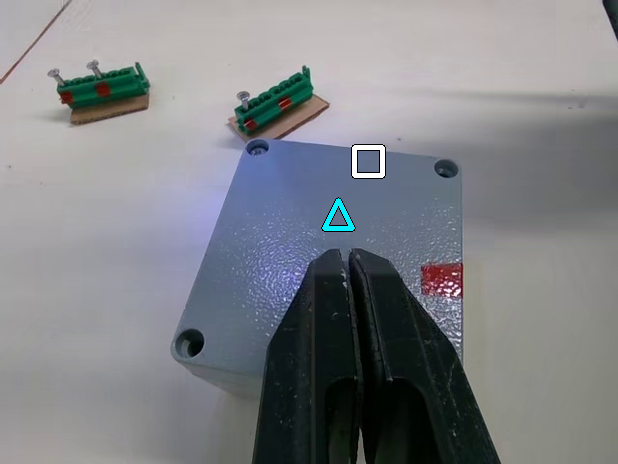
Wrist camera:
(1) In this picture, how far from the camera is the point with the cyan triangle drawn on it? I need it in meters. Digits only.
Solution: 0.114
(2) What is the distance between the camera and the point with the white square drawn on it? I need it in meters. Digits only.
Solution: 0.124
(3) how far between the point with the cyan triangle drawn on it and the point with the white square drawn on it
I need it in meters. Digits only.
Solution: 0.023
